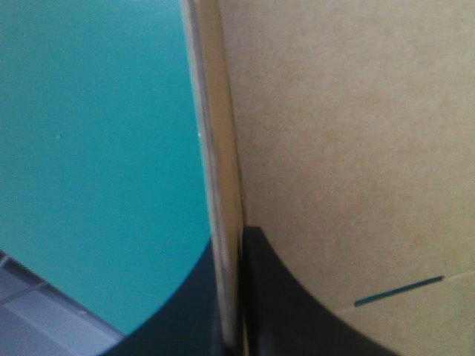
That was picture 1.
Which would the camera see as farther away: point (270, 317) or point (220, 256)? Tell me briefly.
Point (220, 256).
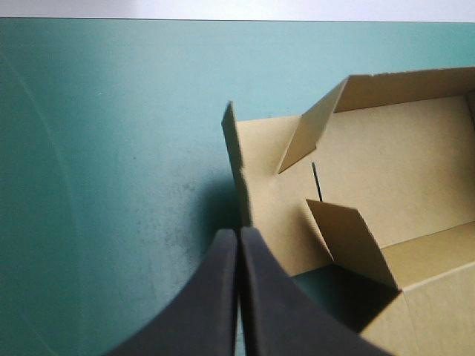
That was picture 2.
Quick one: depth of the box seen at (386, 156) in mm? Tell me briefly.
Maybe 436 millimeters.
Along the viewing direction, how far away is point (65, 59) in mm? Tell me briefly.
I'd say 480 millimeters.
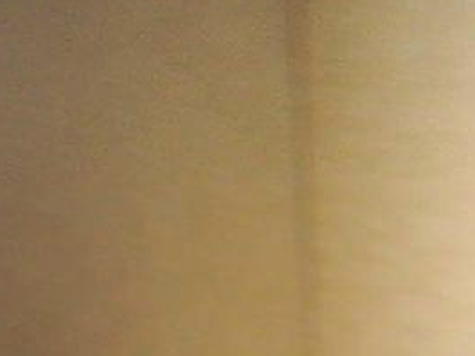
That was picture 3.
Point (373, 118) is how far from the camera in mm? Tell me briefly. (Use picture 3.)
The camera is 279 millimeters from point (373, 118).
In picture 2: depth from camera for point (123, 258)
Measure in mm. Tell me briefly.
I'd estimate 387 millimeters.
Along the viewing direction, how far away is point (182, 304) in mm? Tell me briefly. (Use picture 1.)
About 76 millimeters.
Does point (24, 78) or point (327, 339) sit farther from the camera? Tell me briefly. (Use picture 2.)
Point (24, 78) is farther.
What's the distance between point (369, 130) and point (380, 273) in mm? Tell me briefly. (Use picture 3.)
~47 millimeters
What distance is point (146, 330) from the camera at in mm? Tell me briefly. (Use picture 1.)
About 67 millimeters from the camera.
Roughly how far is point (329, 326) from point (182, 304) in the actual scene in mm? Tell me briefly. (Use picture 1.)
About 29 millimeters.
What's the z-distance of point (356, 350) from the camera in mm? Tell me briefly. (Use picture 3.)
It's about 303 millimeters away.
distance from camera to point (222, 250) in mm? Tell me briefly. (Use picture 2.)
100 millimeters from the camera.
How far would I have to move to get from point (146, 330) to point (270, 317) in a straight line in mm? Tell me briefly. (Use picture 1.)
Somewhere around 23 millimeters.
